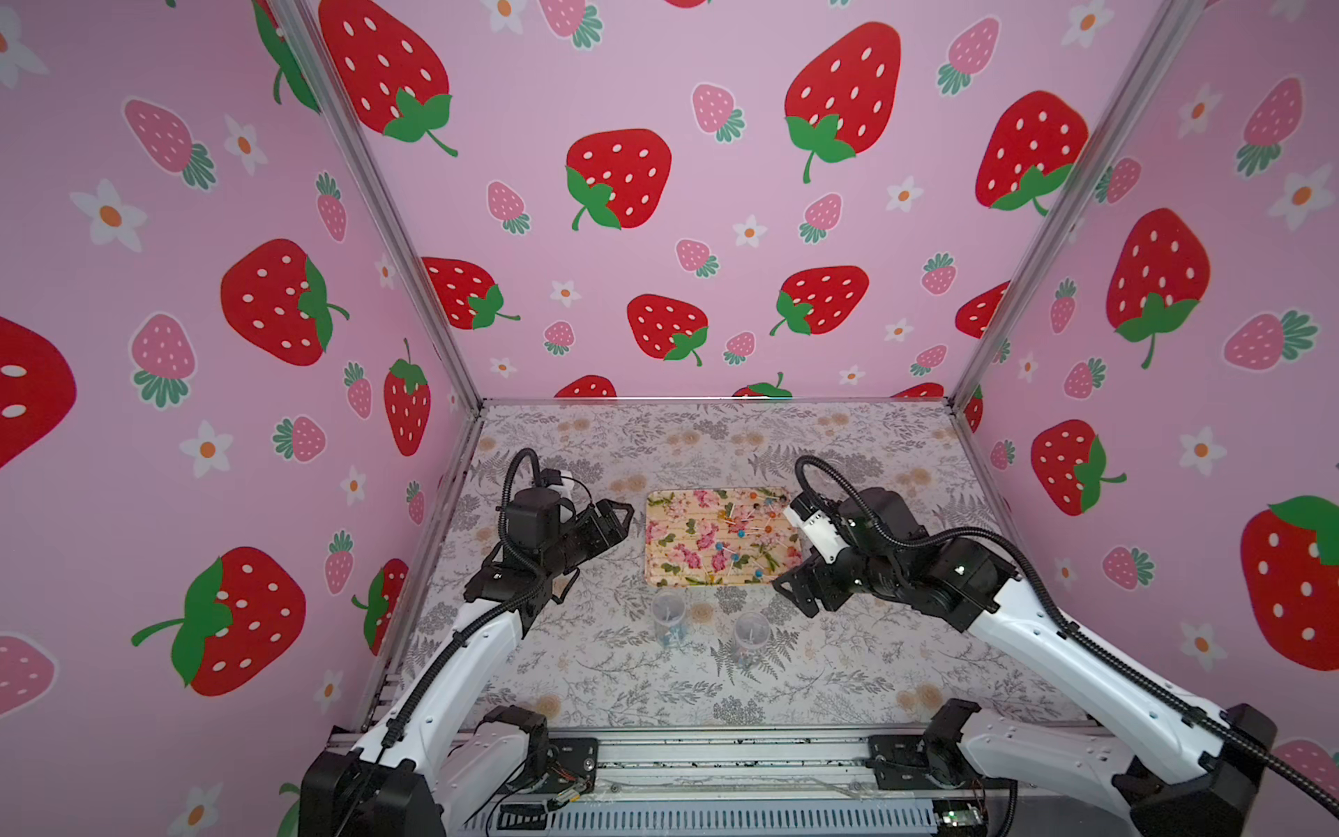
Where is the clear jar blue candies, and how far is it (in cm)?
(671, 620), 79.4 cm
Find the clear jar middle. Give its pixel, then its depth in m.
(752, 630), 0.914 m
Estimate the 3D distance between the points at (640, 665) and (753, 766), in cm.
23.0
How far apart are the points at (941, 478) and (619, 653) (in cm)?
76.1
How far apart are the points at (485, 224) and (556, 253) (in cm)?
13.3
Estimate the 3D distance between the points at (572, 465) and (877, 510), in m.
0.741
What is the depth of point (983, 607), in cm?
47.9
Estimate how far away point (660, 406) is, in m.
1.234
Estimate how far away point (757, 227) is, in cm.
95.0
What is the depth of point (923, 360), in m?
1.192
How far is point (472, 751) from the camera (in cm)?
58.0
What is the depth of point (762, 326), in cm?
112.4
